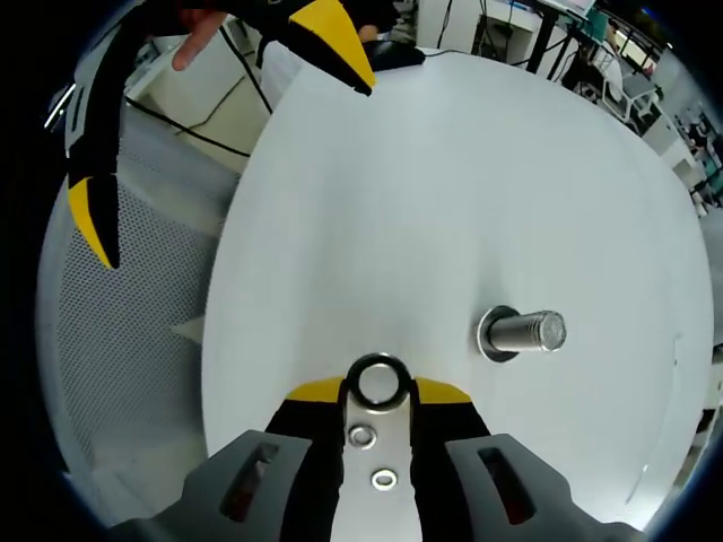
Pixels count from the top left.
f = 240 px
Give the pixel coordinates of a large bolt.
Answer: (520, 332)
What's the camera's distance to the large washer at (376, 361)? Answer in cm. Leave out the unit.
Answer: 12.7
